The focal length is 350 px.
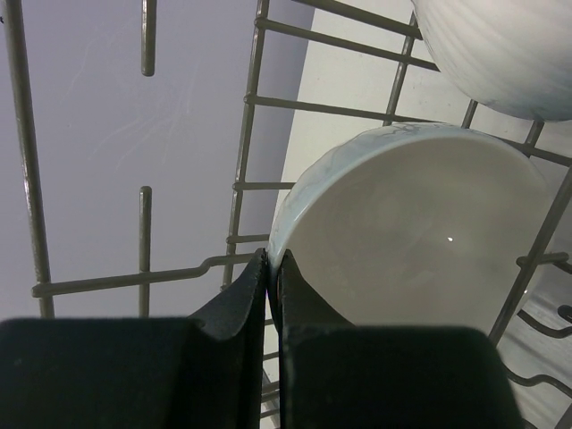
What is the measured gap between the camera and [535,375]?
0.183 m

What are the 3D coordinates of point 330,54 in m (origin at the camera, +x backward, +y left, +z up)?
(-0.372, -0.041, 0.175)

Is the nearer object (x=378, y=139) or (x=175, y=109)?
(x=378, y=139)

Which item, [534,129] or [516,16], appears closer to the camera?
[516,16]

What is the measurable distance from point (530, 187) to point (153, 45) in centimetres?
15.2

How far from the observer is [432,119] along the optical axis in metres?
0.254

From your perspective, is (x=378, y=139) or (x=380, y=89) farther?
(x=380, y=89)

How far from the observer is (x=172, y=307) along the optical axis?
0.539 meters

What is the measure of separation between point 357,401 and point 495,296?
166 mm

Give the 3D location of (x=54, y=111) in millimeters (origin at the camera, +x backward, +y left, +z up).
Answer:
(-370, 254, 114)

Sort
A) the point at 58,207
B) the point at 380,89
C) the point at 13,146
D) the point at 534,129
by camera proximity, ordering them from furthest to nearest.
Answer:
the point at 58,207 → the point at 13,146 → the point at 380,89 → the point at 534,129

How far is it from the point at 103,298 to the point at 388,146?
48.6 cm

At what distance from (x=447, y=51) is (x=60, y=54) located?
38.7cm

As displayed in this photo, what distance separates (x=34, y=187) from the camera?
0.119 meters

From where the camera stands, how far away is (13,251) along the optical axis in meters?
0.409

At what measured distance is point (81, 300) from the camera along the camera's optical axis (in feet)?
1.545

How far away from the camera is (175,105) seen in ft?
1.373

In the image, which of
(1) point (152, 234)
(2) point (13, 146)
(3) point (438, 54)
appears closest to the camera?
(3) point (438, 54)

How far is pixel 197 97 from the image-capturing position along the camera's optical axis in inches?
16.76

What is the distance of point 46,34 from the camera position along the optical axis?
0.341m

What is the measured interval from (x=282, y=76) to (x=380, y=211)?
345mm

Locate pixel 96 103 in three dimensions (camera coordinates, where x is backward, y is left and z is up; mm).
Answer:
(-383, 217, 127)

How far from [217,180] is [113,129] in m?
0.142
